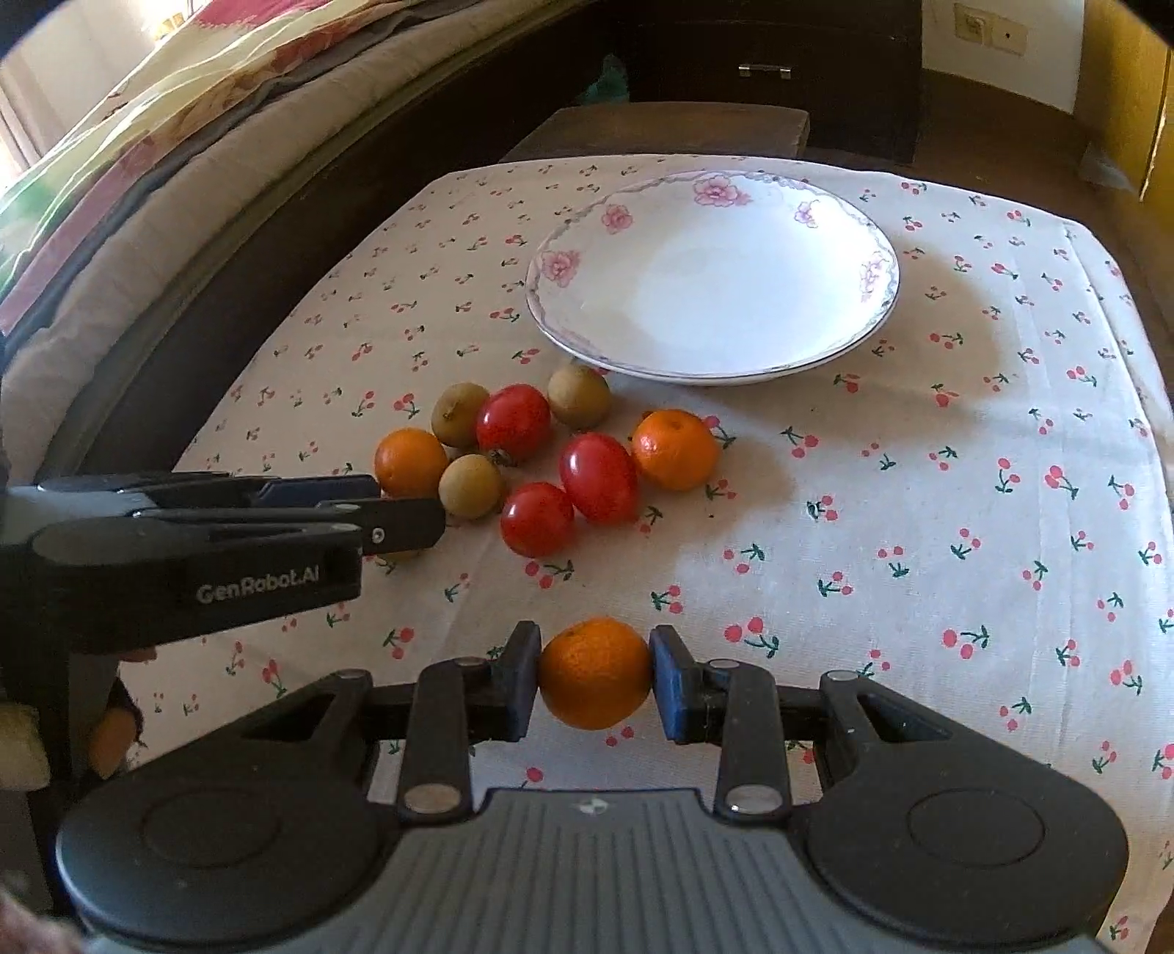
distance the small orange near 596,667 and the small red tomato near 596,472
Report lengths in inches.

4 inches

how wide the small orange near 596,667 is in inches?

1 inch

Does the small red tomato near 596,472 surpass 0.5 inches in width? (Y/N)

Y

